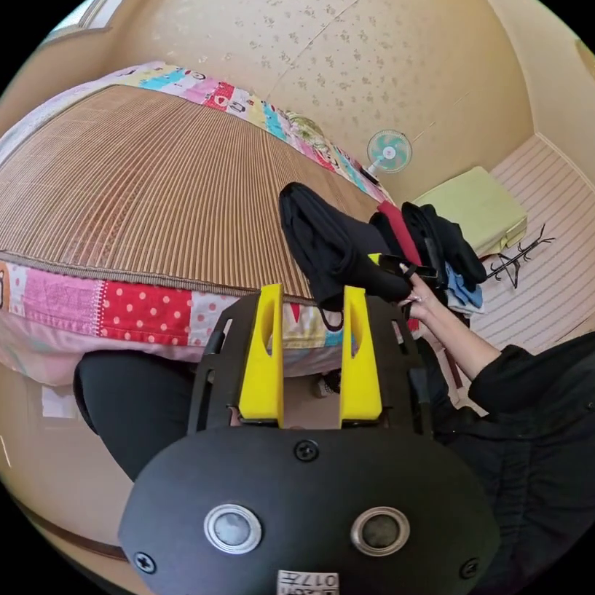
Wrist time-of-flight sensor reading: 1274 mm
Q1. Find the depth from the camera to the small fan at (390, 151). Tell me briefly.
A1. The depth is 129 cm.

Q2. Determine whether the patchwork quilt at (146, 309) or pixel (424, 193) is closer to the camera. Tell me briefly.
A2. The patchwork quilt at (146, 309), I think.

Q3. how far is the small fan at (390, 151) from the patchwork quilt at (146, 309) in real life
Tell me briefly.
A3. 183 cm

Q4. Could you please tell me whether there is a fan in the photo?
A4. Yes, there is a fan near the wall.

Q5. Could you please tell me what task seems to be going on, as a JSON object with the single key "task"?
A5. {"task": "handling or tidying clothes on a bed"}

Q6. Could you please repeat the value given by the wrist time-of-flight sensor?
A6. The wrist time-of-flight sensor reads 1274 mm.

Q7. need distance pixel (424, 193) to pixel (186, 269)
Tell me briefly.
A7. I'd say 280 cm.

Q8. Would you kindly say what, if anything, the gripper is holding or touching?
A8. Nothing clearly gripped; dark fabric is at the jaw tips

